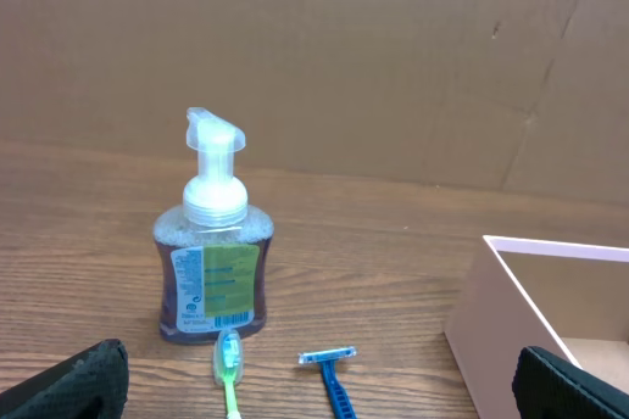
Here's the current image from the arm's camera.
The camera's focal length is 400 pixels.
### Which way should I jog the tool to line it up with the box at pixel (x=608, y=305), left or right?
right

### What's the forward offset of the soap bottle from the fingertips along the tool axis?
~157 mm

### If I wanted my jaws lined up with the soap bottle, how far would I slide sideways?
left by 72 mm

### What advance is still needed to bring the fingertips level with the blue razor?
~149 mm

### I need to line up with the toothbrush at pixel (x=229, y=359). How far sideways?
left by 66 mm

